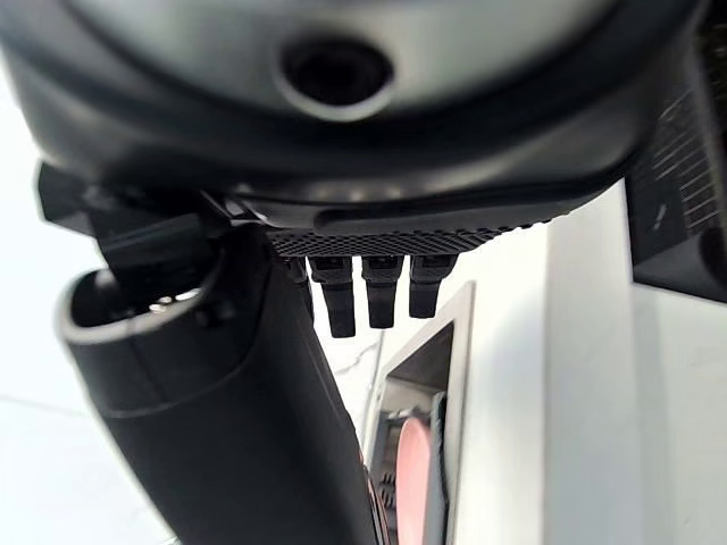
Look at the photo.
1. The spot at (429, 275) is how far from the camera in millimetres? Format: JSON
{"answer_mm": 134}
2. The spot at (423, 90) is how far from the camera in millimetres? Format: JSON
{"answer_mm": 49}
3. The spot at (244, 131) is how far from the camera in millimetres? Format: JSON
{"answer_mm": 49}
